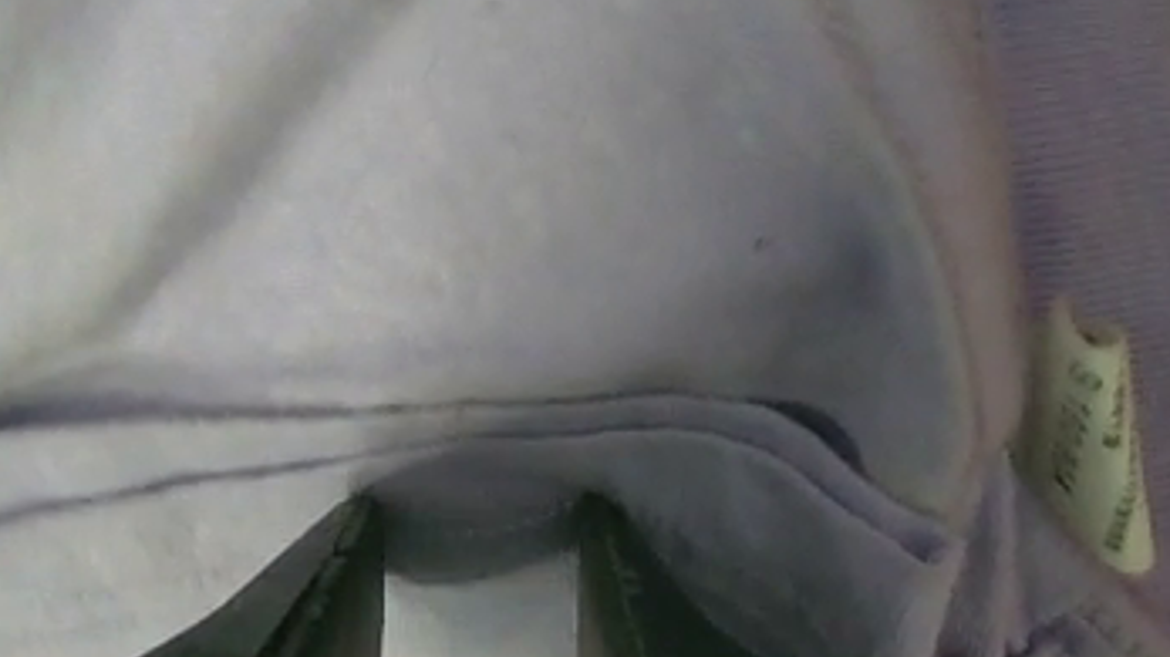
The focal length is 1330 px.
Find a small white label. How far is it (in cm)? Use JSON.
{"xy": [1084, 429], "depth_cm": 13.0}
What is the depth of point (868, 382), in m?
0.130
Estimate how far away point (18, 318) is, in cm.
15.4
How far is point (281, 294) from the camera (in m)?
0.143
